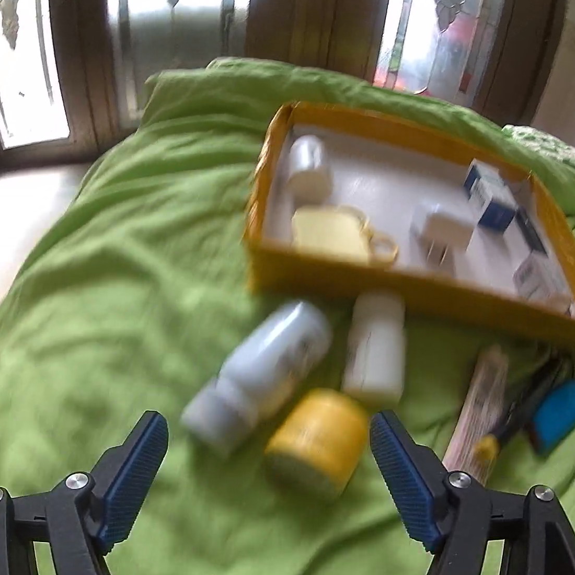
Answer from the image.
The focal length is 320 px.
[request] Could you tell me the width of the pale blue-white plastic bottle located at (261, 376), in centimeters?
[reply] Approx. 3.3 centimeters.
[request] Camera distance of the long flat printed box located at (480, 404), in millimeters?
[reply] Approx. 158 millimeters.
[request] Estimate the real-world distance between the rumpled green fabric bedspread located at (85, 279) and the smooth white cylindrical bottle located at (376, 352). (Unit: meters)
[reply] Approx. 0.173 meters.
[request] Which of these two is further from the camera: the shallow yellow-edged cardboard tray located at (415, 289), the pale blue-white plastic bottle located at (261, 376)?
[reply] The shallow yellow-edged cardboard tray.
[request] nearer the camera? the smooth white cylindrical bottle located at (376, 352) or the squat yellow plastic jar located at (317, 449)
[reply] The squat yellow plastic jar.
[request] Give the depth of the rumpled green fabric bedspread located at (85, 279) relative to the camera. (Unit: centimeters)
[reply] Approx. 17.6 centimeters.
